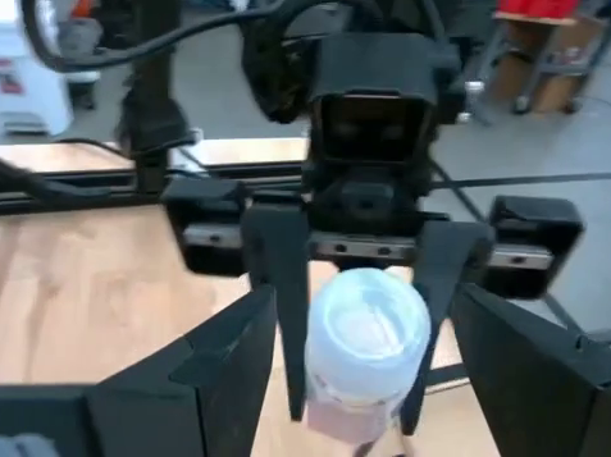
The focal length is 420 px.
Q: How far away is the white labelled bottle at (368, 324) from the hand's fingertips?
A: 0.7 centimetres
